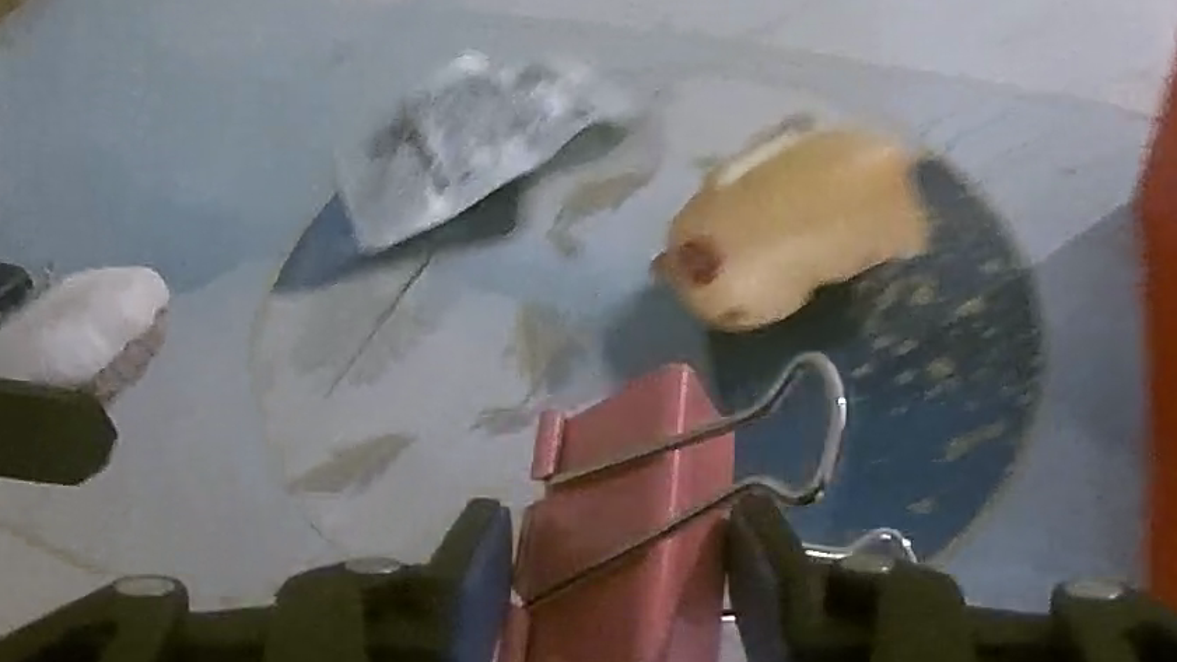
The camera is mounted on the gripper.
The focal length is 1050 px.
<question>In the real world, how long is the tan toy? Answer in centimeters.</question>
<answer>8.2 cm</answer>
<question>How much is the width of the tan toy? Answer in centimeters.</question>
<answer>4.4 cm</answer>
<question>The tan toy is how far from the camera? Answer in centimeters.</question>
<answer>28.9 cm</answer>
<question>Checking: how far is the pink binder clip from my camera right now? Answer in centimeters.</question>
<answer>13.0 cm</answer>
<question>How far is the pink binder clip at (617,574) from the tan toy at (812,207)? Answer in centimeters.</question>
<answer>17.7 cm</answer>
